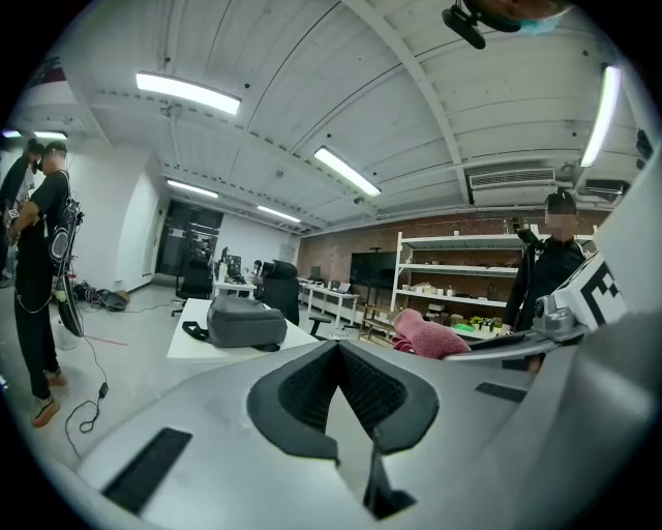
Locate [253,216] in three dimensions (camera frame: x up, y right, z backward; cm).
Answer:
(161.4, -272.6, -482.6)

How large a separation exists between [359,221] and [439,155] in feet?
8.81

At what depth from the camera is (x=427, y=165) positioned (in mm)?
1904

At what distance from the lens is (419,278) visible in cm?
277.7

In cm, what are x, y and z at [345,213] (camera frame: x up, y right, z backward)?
(143.7, 31.2, -429.1)

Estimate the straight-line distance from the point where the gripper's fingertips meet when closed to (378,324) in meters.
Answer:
2.55

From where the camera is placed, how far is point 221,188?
3088mm

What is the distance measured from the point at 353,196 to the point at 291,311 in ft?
8.40

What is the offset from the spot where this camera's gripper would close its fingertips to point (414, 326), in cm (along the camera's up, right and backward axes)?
(-1.7, 8.3, -5.2)

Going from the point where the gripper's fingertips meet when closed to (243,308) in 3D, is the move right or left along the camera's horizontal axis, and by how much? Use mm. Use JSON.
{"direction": "left", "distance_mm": 504}

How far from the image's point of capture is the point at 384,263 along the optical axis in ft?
10.03

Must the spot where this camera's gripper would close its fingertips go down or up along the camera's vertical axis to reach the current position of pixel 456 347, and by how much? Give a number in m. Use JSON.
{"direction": "down", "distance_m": 0.029}

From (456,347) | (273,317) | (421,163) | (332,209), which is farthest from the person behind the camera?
(332,209)

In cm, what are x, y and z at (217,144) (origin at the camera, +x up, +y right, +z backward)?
(198.4, -192.8, -184.0)

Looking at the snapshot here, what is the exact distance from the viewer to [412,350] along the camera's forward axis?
0.16 m

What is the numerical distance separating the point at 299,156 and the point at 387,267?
8.345ft

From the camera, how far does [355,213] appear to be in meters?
4.20

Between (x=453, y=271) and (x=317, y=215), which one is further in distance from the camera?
(x=317, y=215)

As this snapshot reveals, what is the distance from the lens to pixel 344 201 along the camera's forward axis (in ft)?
11.70

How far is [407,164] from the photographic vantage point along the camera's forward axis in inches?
79.29

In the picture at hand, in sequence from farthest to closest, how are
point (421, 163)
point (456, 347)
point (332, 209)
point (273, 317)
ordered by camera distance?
1. point (332, 209)
2. point (421, 163)
3. point (273, 317)
4. point (456, 347)

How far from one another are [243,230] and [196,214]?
1.69 metres

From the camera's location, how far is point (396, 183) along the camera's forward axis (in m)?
2.43

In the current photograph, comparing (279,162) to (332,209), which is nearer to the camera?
(279,162)

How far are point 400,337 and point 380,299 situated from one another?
3.34 metres

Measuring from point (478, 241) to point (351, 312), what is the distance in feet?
9.80

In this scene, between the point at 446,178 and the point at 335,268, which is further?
the point at 335,268
